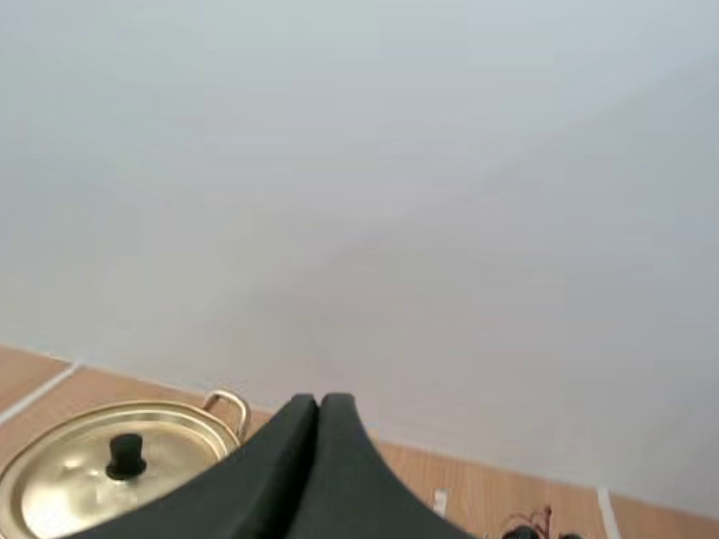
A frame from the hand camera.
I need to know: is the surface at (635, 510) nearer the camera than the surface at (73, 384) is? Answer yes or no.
Yes
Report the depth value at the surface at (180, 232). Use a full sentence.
The camera's distance to the surface at (180, 232) comes out to 551 millimetres.
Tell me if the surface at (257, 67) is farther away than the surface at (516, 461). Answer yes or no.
No
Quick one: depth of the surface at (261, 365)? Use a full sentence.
The picture puts the surface at (261, 365) at a depth of 584 millimetres.
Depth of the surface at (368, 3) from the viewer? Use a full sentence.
From where the picture was taken, the surface at (368, 3) is about 434 millimetres away.
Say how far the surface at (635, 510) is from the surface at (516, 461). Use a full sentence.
The estimated distance from the surface at (516, 461) to the surface at (635, 510) is 122 millimetres.
